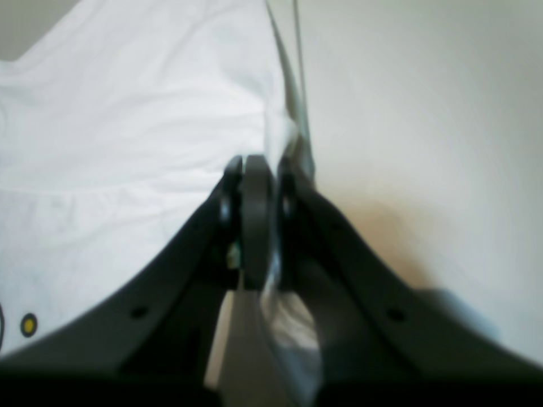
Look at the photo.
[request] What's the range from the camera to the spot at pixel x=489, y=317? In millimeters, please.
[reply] 89
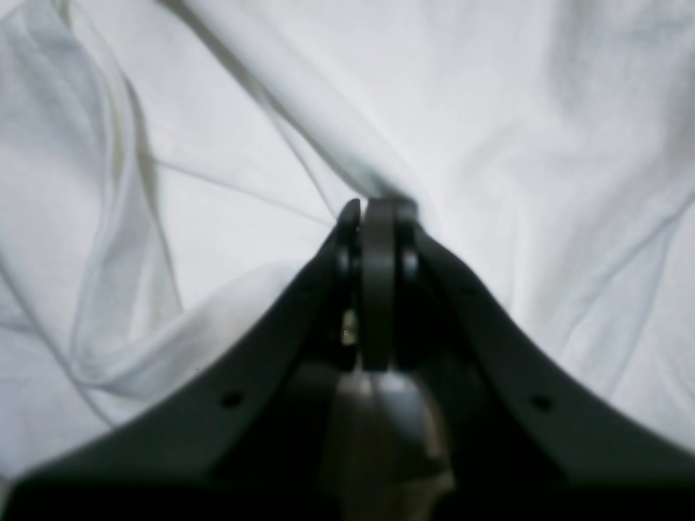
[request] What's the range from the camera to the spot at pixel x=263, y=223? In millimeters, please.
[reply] 130
